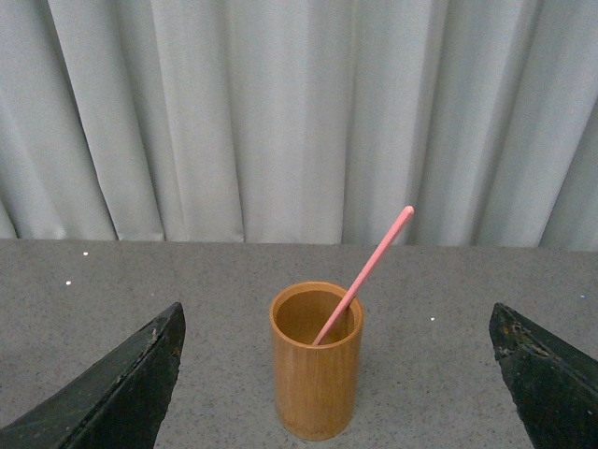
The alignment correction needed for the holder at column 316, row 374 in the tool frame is 1 centimeter to the right and 18 centimeters down.
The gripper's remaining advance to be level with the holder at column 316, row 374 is 13 centimeters.
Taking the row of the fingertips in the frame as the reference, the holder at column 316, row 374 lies below it.
